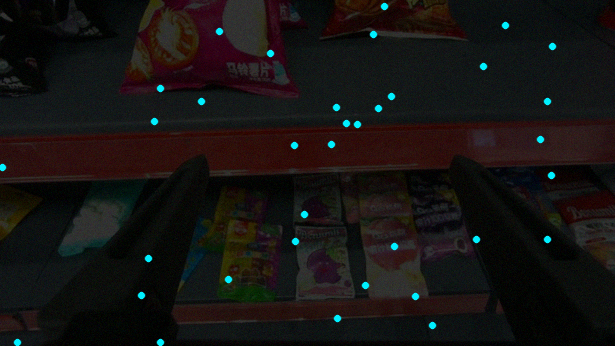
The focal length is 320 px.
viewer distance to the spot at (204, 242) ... 68.1cm.
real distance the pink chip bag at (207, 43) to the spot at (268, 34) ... 5.4cm.
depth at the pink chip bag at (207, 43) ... 26.2cm.
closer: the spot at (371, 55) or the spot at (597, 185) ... The spot at (371, 55).
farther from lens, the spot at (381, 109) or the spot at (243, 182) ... The spot at (243, 182).
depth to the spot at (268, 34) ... 27.6cm.
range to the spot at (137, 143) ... 27.2cm.
